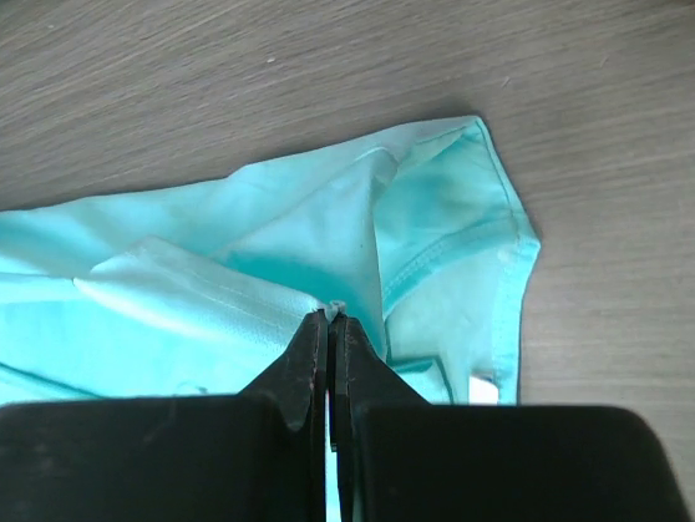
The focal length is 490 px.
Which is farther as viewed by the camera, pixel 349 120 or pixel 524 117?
pixel 349 120

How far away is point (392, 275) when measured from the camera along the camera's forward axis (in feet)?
0.862

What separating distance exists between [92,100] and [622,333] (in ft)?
1.148

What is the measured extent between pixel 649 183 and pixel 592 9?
7.7cm

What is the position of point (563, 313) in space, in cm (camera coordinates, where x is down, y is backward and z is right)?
(2.6, -23.8, 10.6)

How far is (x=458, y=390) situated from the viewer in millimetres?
269

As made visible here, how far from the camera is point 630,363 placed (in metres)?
0.231

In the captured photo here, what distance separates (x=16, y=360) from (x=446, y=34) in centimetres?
44.2

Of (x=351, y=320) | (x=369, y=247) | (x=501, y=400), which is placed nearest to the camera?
(x=351, y=320)

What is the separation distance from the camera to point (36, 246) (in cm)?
36.6

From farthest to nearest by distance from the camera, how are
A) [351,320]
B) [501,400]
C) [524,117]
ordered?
[501,400]
[524,117]
[351,320]

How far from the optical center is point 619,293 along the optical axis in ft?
0.738

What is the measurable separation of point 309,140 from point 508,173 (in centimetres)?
10.8

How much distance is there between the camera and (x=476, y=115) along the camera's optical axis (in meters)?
0.231

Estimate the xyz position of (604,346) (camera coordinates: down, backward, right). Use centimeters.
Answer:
(4.1, -23.4, 12.4)

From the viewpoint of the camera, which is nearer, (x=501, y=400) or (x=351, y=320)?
(x=351, y=320)

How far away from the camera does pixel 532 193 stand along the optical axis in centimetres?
23.0

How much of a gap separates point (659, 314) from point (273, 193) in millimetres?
206

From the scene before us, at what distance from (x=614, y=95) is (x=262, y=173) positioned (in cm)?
18.2

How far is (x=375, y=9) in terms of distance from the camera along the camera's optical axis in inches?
9.34

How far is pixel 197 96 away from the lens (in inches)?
11.55

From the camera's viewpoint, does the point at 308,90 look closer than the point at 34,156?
Yes

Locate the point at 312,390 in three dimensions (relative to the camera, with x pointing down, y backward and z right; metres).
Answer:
(0.023, -0.085, -0.006)
